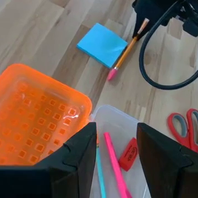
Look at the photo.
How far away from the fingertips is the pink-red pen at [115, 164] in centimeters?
From the fingertips, the distance to the pink-red pen at [115, 164] comes to 17.5 centimeters.
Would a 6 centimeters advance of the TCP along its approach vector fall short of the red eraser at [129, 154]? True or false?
True.
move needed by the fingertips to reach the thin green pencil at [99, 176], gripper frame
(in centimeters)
In the end effector's own frame, reaching the thin green pencil at [99, 176] takes a move of 1.6 centimeters to the left, 13.7 centimeters down and 11.0 centimeters forward.
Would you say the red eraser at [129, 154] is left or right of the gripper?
Relative to my fingers, the red eraser at [129, 154] is on my right.
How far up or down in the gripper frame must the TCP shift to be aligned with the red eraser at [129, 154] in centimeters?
The gripper's vertical error to the red eraser at [129, 154], expressed in its own frame, is 11.7 centimeters down.
